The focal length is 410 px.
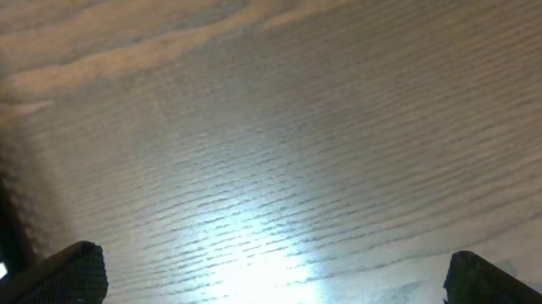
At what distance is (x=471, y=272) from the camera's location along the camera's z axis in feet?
0.279

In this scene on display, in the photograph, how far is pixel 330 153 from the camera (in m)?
0.253

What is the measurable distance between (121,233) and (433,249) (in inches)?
7.96

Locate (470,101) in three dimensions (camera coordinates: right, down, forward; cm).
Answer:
(11.6, -3.0, 23.8)

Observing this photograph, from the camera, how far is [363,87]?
0.794 ft

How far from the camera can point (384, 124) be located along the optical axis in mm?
246

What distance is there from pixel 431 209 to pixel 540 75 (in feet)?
0.324

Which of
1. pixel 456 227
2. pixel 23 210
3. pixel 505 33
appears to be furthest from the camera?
pixel 23 210

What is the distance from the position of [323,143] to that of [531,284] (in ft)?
0.519

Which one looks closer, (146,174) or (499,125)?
(499,125)

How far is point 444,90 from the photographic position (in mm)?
238

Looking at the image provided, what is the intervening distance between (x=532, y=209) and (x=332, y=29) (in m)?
0.162

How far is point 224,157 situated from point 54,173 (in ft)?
0.378

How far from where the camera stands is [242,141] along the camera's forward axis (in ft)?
0.841

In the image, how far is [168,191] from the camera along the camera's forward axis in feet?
0.881

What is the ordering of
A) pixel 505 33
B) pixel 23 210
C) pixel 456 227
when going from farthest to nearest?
pixel 23 210
pixel 456 227
pixel 505 33

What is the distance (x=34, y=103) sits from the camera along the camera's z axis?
0.262 metres

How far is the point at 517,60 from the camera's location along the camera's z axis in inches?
9.09

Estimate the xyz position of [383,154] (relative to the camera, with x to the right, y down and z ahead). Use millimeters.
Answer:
(68, 1, 250)

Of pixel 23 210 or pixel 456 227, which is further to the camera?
pixel 23 210

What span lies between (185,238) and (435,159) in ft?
0.545

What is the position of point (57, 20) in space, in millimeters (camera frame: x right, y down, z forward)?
(-131, -81, 249)
